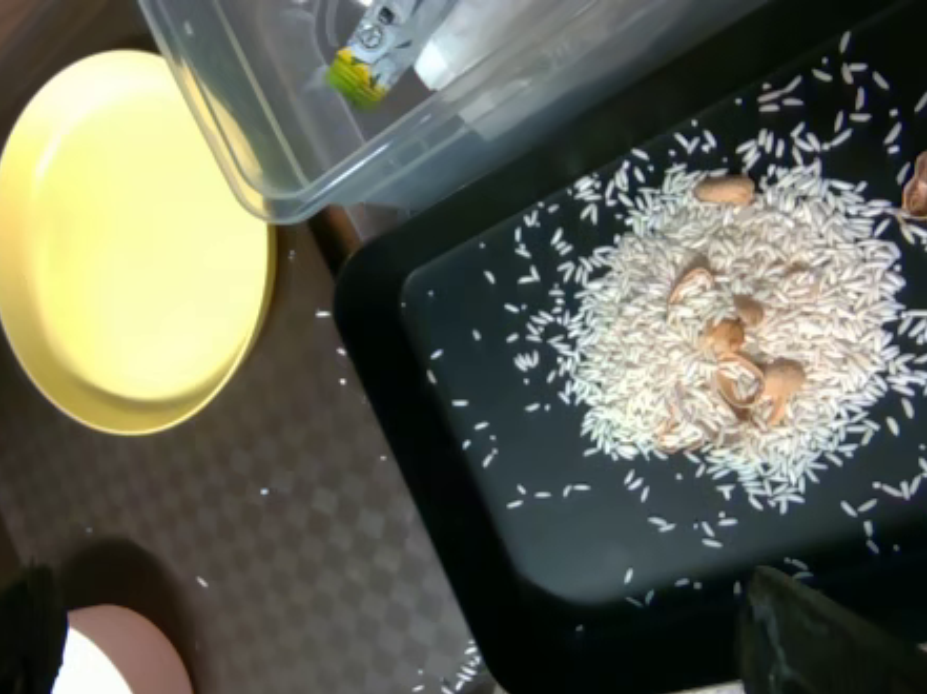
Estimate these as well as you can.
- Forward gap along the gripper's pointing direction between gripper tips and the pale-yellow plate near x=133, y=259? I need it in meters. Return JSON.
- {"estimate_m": 0.271}
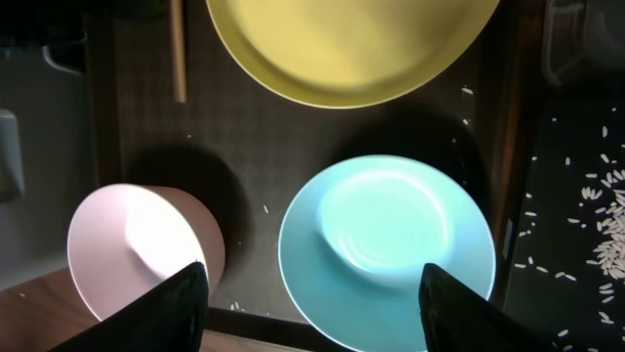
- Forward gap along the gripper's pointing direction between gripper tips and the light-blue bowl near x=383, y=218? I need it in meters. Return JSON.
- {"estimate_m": 0.115}
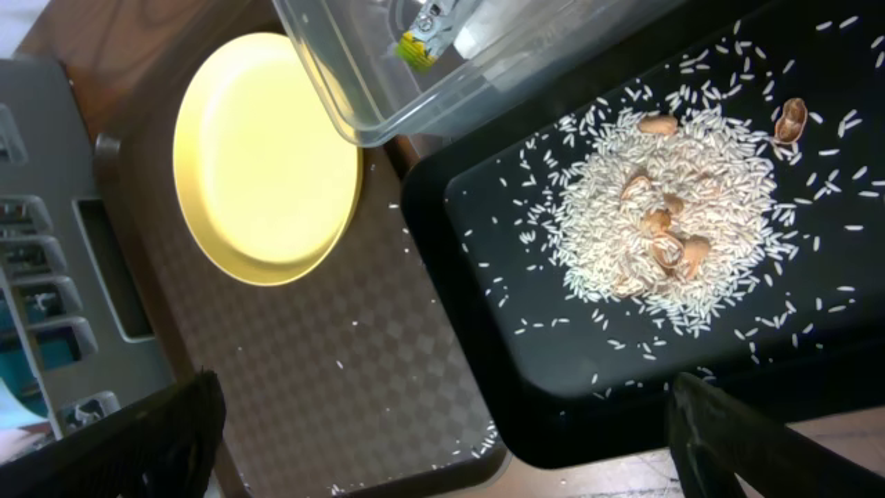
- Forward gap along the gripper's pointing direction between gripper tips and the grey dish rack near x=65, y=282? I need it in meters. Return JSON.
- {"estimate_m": 0.267}
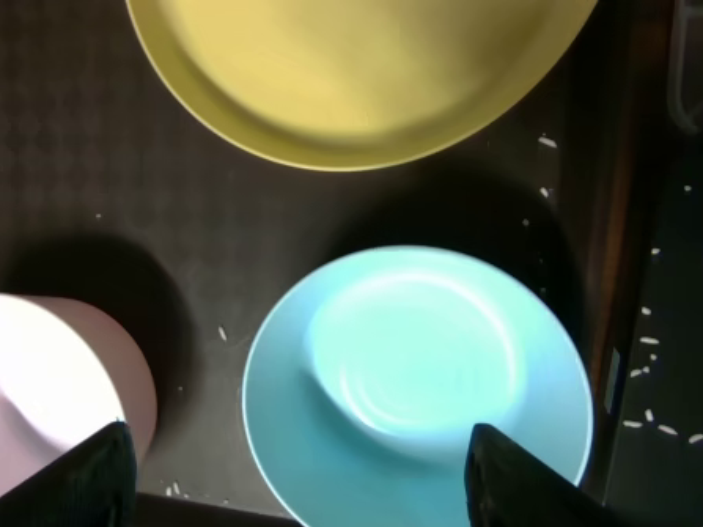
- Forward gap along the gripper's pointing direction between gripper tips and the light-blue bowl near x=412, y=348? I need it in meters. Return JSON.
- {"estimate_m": 0.115}
